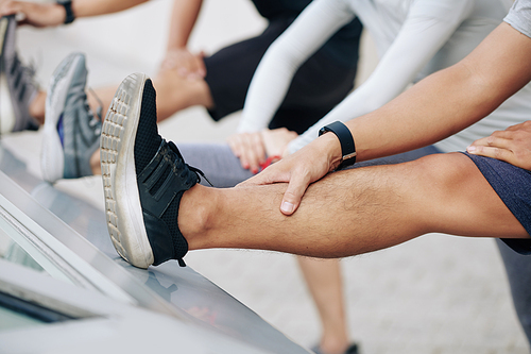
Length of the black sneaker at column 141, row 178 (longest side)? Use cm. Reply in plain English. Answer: Lengthwise, the black sneaker at column 141, row 178 comes in at around 27.0 centimetres.
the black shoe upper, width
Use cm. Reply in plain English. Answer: The breadth of the black shoe upper is about 8.7 centimetres.
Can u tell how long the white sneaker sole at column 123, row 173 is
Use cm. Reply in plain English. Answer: The length of the white sneaker sole at column 123, row 173 is about 26.3 centimetres.
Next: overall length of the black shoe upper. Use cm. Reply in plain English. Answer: The physical length of the black shoe upper comes to roughly 26.0 centimetres.
